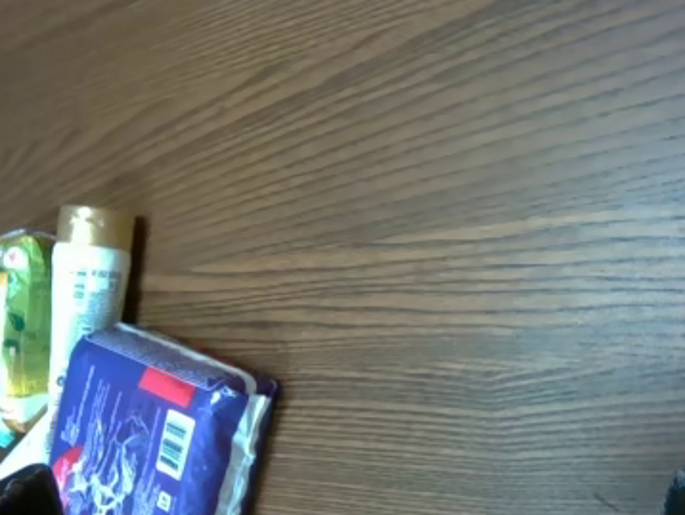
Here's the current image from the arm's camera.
Vector, fingertips to the purple pack, camera axes x forward, y right, z down, cm.

(23.2, -10.3, 4.3)

Please state where the green packet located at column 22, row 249 is relative to the camera as three numbers (x, y, z) in cm, using axes x forward, y right, z down.

(41.6, -22.6, -1.6)

